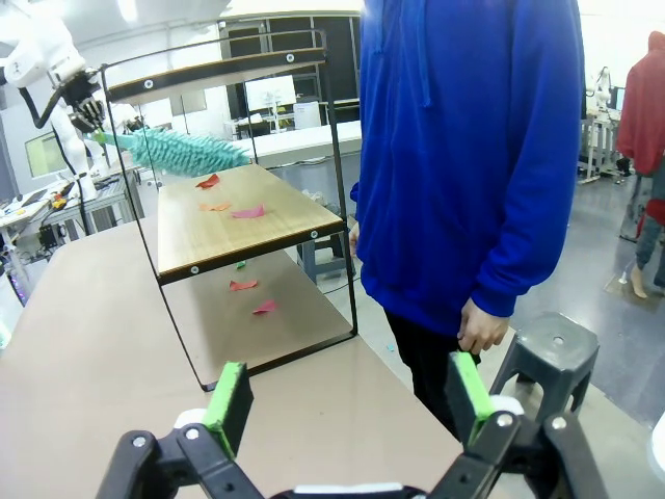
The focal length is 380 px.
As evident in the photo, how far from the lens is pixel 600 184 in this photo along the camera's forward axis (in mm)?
3334

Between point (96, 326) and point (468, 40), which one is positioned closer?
point (468, 40)

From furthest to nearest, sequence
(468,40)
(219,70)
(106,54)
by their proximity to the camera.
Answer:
(106,54)
(468,40)
(219,70)

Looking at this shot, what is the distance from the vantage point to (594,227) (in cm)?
242.7

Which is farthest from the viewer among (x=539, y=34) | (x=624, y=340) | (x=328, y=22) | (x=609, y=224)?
(x=328, y=22)

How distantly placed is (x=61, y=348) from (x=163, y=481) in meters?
0.579

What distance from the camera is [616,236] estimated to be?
2.236 meters

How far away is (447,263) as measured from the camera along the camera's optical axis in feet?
1.797

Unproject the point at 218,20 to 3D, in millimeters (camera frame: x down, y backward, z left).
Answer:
(-4256, -5516, 2062)

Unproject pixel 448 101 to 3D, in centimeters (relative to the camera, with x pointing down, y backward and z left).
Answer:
(-20.3, -44.0, -14.9)

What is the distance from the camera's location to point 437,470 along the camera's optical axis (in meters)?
0.291

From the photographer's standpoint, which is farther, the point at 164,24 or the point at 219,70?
the point at 164,24

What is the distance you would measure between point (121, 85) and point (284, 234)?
21.8cm

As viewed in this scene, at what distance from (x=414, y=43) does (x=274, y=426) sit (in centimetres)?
50.1

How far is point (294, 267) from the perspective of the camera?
66.5 centimetres

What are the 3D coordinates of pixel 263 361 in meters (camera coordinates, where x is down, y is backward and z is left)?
(0.130, -0.452, 0.089)

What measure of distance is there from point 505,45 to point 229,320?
538 mm

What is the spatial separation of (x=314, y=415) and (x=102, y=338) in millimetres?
386

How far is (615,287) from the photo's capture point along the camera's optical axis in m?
1.710

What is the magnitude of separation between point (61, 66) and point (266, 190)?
58.1 cm

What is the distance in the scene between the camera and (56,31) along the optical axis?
538mm

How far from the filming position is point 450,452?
0.306m

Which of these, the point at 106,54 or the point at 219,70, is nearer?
the point at 219,70
